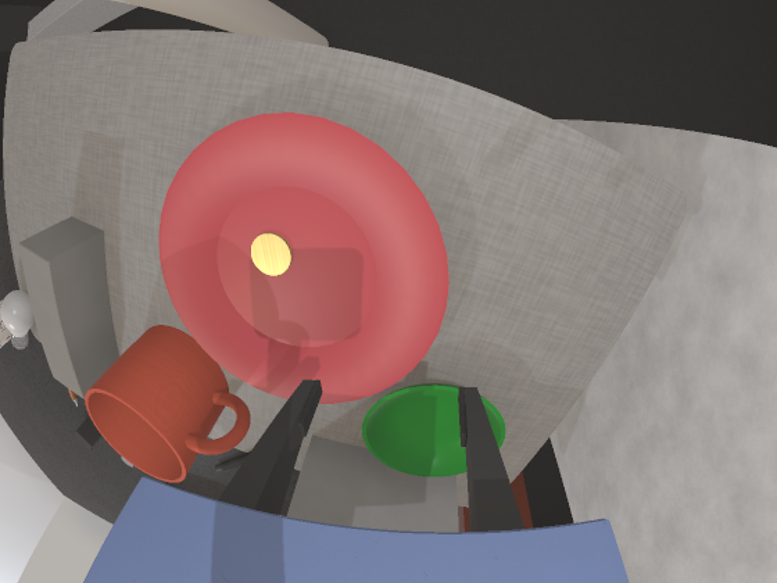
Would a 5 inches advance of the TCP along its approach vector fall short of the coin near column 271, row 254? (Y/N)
N
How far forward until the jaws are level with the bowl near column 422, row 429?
Along the gripper's pointing direction, the bowl near column 422, row 429 lies ahead of the fingertips by 2.8 inches.
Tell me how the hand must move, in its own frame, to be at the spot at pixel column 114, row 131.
Seen from the gripper's frame, the fingertips reach the spot at pixel column 114, row 131 by moving 7.5 inches to the left, 4.8 inches up and 2.8 inches forward.
